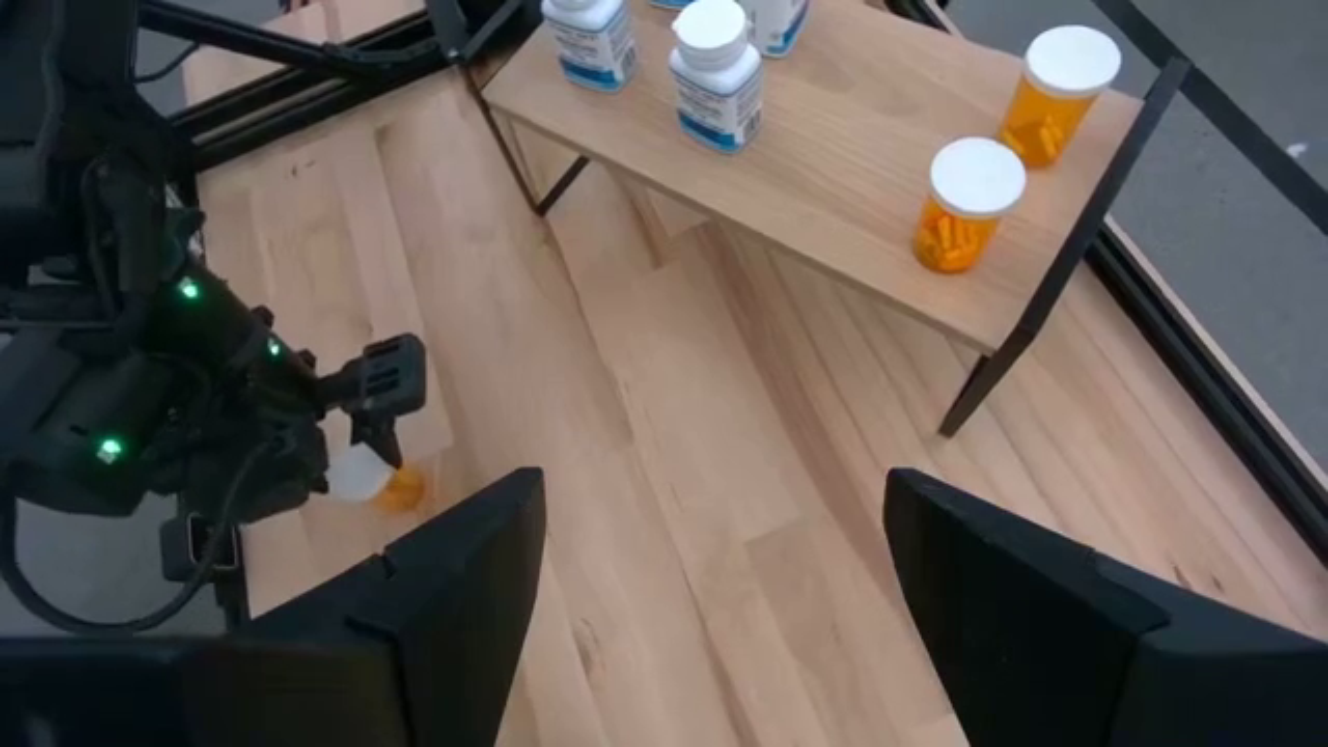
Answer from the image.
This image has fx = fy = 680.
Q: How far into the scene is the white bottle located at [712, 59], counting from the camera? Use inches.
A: 14.7 in
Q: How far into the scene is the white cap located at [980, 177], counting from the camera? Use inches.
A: 13.0 in
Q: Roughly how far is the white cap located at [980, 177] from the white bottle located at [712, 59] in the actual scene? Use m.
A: 0.156 m
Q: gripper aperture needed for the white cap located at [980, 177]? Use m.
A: 0.045 m
